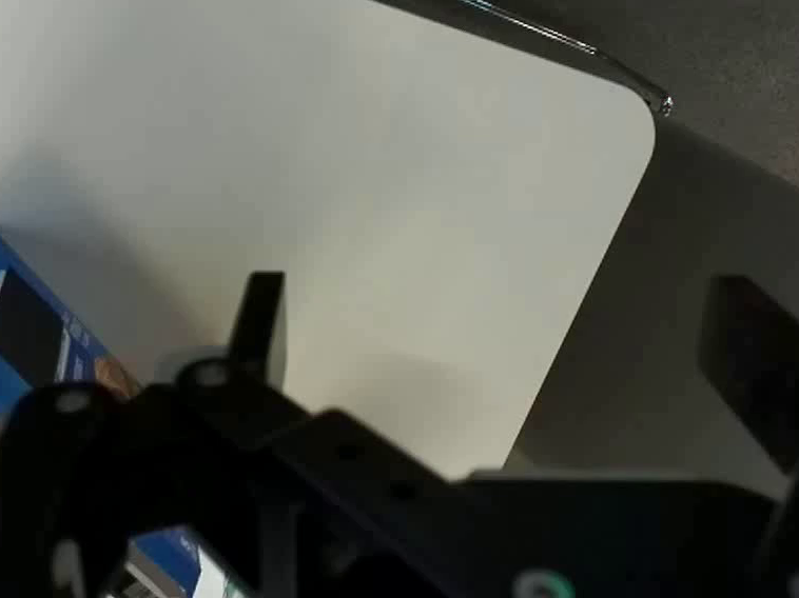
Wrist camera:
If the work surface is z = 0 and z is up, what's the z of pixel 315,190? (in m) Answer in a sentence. Its height is 0.000 meters.
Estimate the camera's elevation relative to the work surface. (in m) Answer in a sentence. It's 0.467 meters up.
